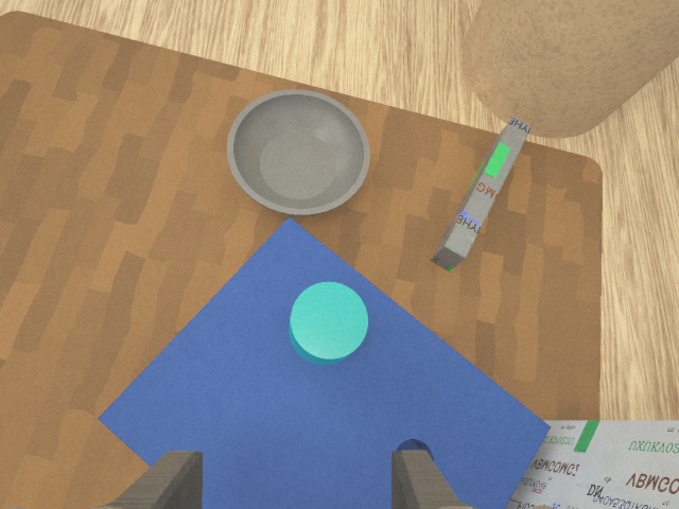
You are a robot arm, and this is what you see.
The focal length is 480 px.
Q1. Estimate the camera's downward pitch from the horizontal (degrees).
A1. 70°

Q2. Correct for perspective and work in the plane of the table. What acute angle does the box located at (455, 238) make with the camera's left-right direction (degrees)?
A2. 60°

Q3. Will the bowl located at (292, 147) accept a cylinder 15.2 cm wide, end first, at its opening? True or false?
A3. false

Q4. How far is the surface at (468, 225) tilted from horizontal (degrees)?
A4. 0°

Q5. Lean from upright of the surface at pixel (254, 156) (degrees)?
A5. 53°

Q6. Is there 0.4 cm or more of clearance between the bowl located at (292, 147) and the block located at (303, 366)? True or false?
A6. true

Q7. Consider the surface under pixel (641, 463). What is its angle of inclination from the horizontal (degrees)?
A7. 90°

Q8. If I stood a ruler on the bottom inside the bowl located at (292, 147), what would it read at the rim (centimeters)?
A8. 1.9 cm

